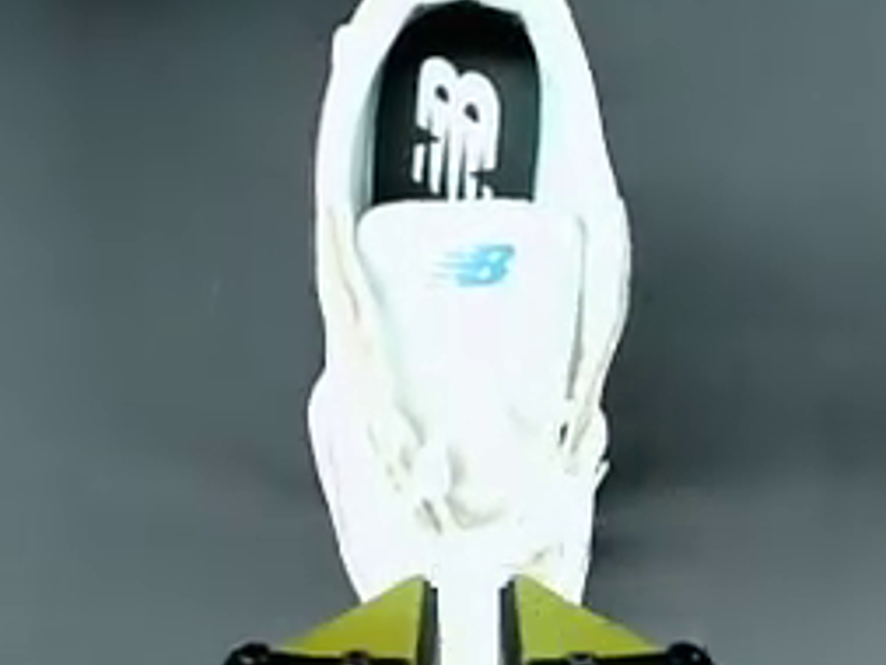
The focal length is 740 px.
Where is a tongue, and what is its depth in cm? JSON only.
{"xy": [474, 278], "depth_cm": 20.7}
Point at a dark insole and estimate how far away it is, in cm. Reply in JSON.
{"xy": [460, 85], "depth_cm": 25.2}
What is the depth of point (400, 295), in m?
0.207
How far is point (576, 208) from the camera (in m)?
0.213
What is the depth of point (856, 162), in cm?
31.5
